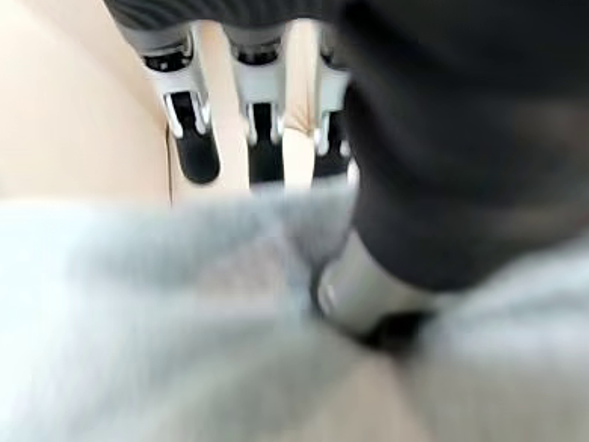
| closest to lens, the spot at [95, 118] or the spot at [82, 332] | The spot at [82, 332]. |
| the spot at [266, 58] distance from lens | 14.0 cm. |
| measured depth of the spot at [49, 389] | 8.1 cm. |
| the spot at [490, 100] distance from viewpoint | 5.3 cm. |
